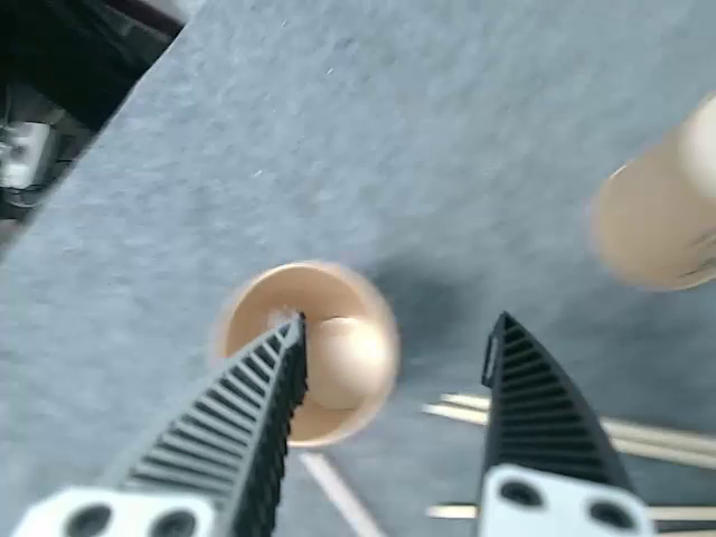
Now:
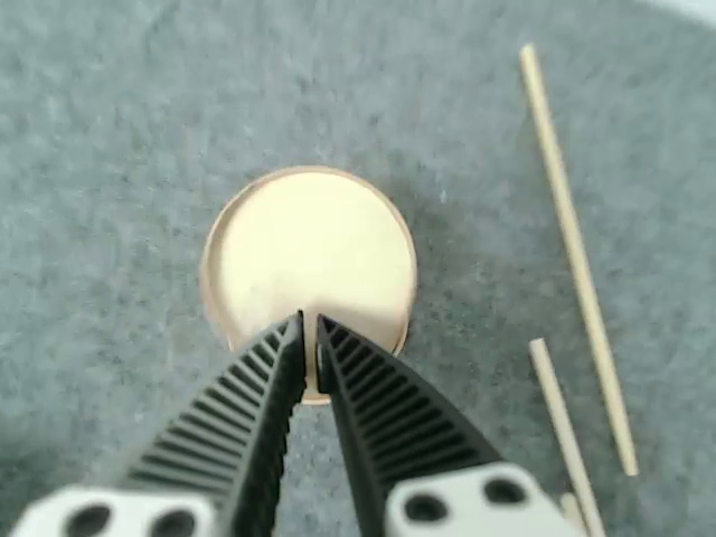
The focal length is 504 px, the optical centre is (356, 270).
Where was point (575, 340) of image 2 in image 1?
out of view
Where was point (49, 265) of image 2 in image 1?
[460, 158]
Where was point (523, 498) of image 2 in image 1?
on the gripper
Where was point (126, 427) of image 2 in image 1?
[511, 272]
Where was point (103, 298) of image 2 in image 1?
[497, 184]
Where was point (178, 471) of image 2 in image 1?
on the gripper
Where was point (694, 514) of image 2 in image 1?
out of view
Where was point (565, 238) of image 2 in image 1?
out of view
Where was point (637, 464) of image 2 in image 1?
out of view
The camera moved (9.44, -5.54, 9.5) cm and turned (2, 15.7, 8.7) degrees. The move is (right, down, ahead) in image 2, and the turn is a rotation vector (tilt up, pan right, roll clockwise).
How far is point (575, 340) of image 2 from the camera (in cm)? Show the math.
Match in image 1: out of view, so can't triangulate
Estimated depth ≈ 21.2 cm
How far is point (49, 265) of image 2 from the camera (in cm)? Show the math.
Match in image 1: (460, 158)
Lens distortion: small
Without the rotation = (460, 158) rotated by (-2, -15.7, -8.7) degrees = (304, 174)
Parallax in x = 304 − 49 = 255 px
Pixels from centre = 304 − 356 = -52 px
Depth = (focal length × move right − pixels from centre × move ahead) ÷ parallax = (504 × 9.44 − (-52) × 9.5) ÷ 255 = (4757.76 − (-494)) ÷ 255 = 5251.76 ÷ 255 = 20.6 cm
